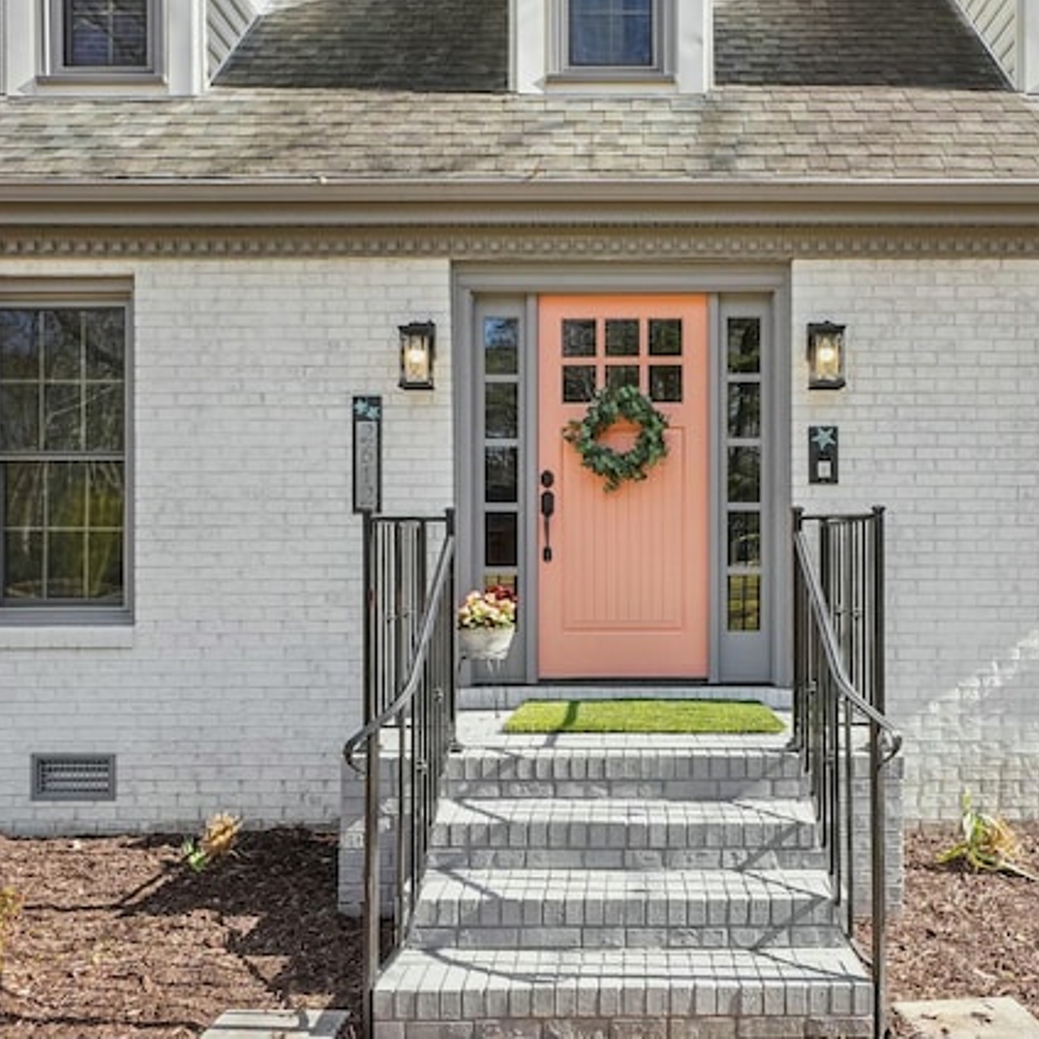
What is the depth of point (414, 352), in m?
5.887
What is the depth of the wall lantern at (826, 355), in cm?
588.3
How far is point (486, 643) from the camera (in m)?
5.734
